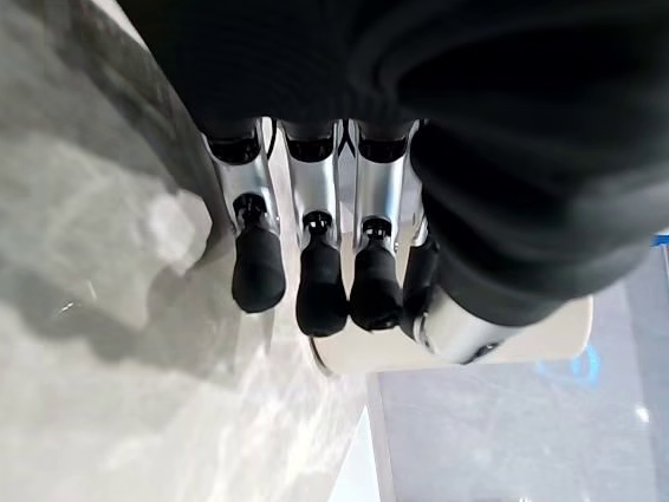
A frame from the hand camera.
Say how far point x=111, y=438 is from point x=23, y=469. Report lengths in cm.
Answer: roughly 1.8 centimeters
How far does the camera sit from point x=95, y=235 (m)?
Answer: It's roughly 0.080 meters from the lens.
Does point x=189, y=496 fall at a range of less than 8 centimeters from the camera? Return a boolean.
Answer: False
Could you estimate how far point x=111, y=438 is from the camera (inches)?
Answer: Looks like 3.1 inches.
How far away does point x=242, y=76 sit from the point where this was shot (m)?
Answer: Around 0.074 meters.
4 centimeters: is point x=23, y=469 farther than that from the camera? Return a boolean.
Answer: True
